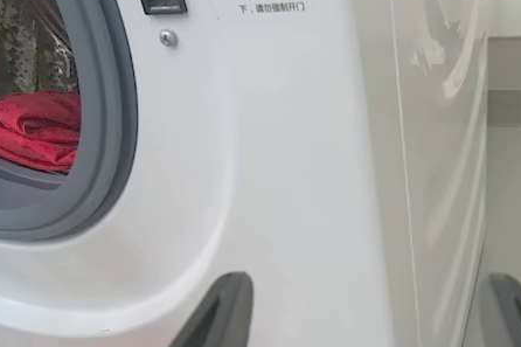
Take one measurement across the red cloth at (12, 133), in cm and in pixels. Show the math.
True size ~ 5.1 cm
Opposite edges: (10, 160), (15, 95)
Size in the image = sqrt((15 - 10)**2 + (160 - 95)**2) = 65 px
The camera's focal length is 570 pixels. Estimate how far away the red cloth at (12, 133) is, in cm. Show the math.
Distance from the camera = focal length * true size / size in the image = 570 * 5.1 / 65 = 44.7 cm
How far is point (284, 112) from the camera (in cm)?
24.5
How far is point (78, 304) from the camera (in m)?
0.42
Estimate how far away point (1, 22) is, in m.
0.56
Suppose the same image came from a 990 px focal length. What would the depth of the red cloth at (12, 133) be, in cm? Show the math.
Distance from the camera = focal length * true size / size in the image = 990 * 5.1 / 65 = 77.7 cm
